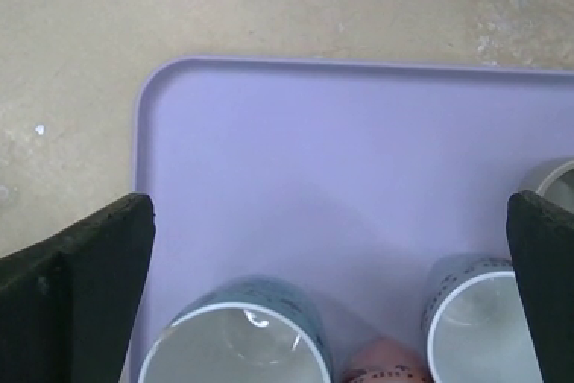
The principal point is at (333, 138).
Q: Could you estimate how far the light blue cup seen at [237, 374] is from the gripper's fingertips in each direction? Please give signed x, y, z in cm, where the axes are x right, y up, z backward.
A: [-5.1, -11.3, -17.5]
